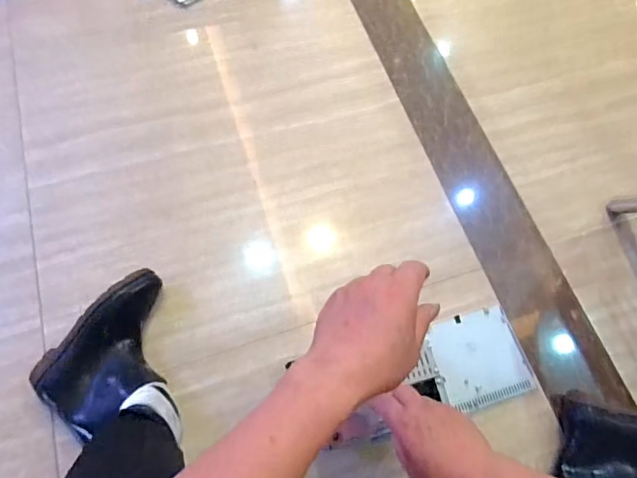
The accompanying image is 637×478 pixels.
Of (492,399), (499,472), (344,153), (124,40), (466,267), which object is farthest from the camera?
(124,40)

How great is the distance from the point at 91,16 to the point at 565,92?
1.16 metres

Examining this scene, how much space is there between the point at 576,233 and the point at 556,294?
150mm

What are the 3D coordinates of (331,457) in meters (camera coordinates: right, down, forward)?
(0.021, 0.357, 0.752)

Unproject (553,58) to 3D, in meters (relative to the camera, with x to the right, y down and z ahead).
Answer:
(0.582, -0.448, 1.108)

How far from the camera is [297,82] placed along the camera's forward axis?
3.435ft

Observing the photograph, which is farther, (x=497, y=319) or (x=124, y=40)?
(x=124, y=40)

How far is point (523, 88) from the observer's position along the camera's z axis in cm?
104.6

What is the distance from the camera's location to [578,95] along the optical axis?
3.457 ft

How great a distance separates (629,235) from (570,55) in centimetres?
48.6

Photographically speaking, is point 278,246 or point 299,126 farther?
point 299,126

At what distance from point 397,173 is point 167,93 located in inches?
21.60

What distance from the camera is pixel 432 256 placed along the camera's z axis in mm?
886

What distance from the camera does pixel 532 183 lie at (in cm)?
98.4

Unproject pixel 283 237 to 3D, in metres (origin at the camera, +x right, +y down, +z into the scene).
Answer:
(-0.070, -0.003, 0.895)

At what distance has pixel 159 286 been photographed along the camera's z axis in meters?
0.82

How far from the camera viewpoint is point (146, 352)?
77.4 centimetres

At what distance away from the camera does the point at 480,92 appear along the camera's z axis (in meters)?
1.08

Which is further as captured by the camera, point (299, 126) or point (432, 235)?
point (299, 126)

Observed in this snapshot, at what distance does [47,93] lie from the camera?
1005 millimetres

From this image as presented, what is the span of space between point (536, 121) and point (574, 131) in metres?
0.08

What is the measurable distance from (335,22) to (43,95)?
70.8 centimetres

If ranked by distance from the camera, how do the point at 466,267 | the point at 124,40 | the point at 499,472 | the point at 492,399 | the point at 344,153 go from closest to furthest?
the point at 499,472 < the point at 492,399 < the point at 466,267 < the point at 344,153 < the point at 124,40
